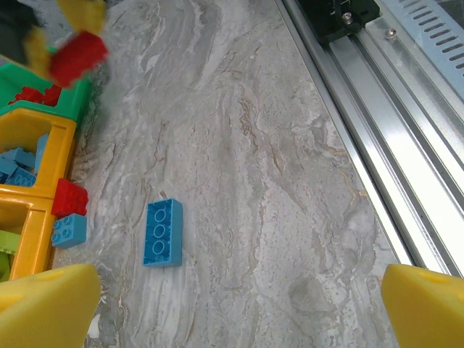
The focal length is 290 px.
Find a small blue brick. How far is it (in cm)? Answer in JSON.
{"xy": [68, 230], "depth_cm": 32.4}
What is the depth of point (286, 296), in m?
0.233
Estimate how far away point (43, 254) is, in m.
0.318
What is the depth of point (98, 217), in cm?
34.6
